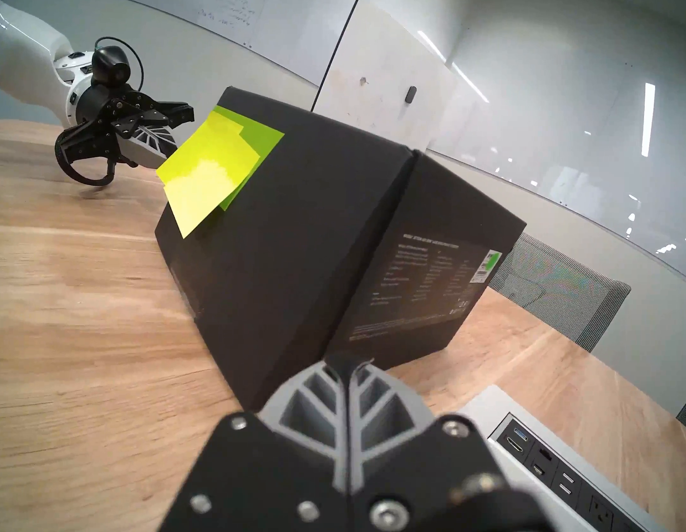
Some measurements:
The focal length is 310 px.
Can you tell if point (116, 418) is closer to the camera than point (526, 280)?
=> Yes
Point (474, 119) — depth? Reply in plain English.
=> The range from the camera to point (474, 119) is 253.2 centimeters.
Not the pixel distance, the real one: how far is point (106, 140) from point (116, 418)? Reply in plain English.
=> Between point (106, 140) and point (116, 418), the distance is 31.0 centimeters.
I need to know: is point (106, 140) nearer the camera than point (536, 96) is?
=> Yes
Judging from the image, how far is point (536, 96) from point (100, 530)? Reply in plain English.
=> The distance of point (536, 96) from point (100, 530) is about 299.2 centimeters.
